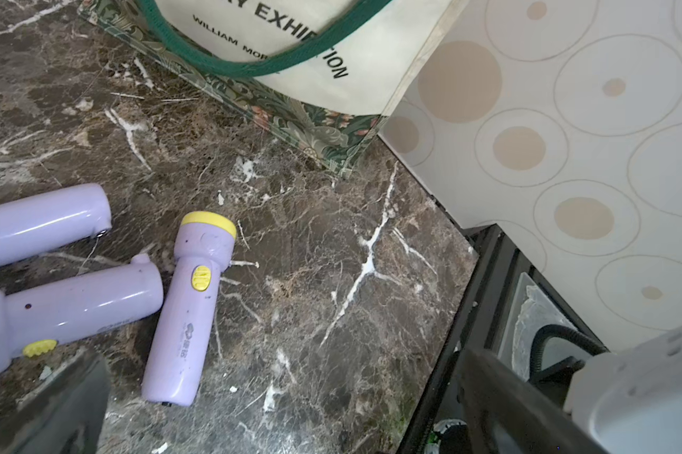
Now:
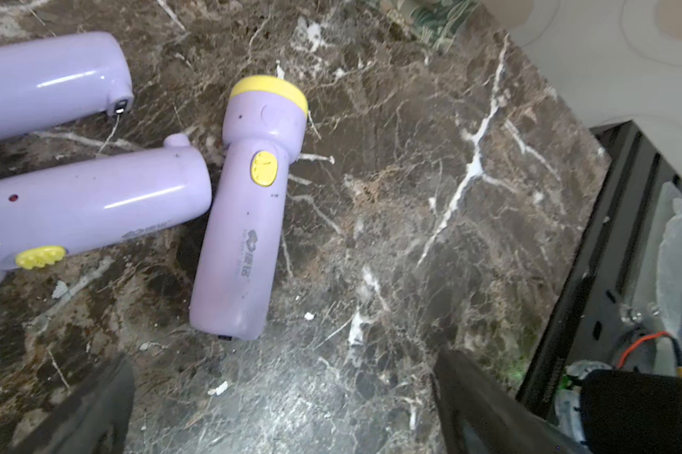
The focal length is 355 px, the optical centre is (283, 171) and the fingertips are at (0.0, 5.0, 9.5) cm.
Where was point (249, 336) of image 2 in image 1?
[184, 403]
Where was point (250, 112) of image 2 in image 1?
[193, 238]
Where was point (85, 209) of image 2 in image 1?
[72, 312]
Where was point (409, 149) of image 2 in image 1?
[317, 254]
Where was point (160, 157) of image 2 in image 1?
[128, 271]
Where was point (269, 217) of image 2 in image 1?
[203, 314]
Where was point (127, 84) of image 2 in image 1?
[108, 218]
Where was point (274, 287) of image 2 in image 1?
[206, 366]
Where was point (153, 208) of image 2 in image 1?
[120, 309]
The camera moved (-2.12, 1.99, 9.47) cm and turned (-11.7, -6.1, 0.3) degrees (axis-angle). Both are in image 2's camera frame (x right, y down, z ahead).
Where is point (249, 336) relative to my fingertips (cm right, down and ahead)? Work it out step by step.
Match in image 1: (184, 403)
Lens distortion: small, but non-square pixels can throw off triangulation
Estimated depth ≈ 15.4 cm
Right of the camera ≈ -1.4 cm
Down from the camera ≈ 6.7 cm
Offset = (right, down, depth) - fingertips = (-1.4, 6.7, 15.4) - (0.0, 5.0, 9.5) = (-1.4, 1.7, 5.9) cm
Between the fingers? no
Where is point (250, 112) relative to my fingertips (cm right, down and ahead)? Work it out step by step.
Match in image 1: (193, 238)
Lens distortion: small, but non-square pixels can throw off triangulation
Estimated depth ≈ 17.9 cm
Right of the camera ≈ -1.7 cm
Down from the camera ≈ -2.8 cm
Offset = (right, down, depth) - fingertips = (-1.7, -2.8, 17.9) - (0.0, 5.0, 9.5) = (-1.7, -7.8, 8.4) cm
Between the fingers? no
